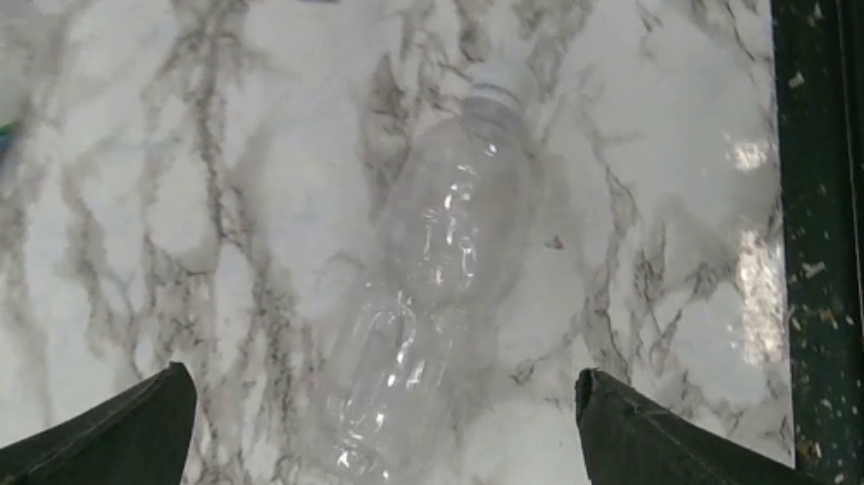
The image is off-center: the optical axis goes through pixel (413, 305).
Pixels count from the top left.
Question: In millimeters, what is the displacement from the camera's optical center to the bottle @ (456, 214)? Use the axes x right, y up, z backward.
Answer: (23, 49, -366)

